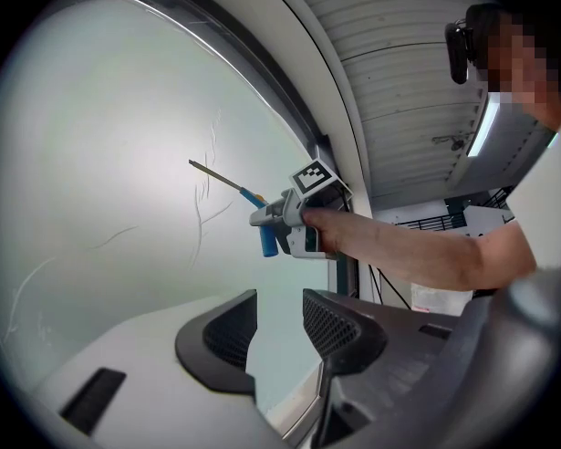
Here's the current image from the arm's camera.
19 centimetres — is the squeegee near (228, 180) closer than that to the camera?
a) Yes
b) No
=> b
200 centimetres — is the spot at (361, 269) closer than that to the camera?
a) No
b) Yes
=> b
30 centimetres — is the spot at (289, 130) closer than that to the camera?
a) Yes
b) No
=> b
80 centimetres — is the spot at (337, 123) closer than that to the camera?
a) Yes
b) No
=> b
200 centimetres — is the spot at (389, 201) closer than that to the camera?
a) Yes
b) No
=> b
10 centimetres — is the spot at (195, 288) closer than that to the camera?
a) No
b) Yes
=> a
